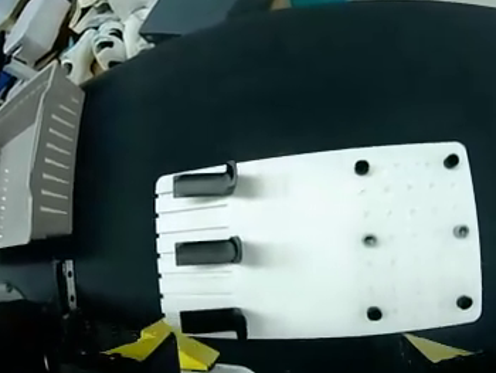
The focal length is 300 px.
Q1. Quick one: depth of the white board?
A1. around 24.7cm

Q2. With the gripper opened to 30cm, will the white board fit between the fingers? (Y/N)
A2. Y

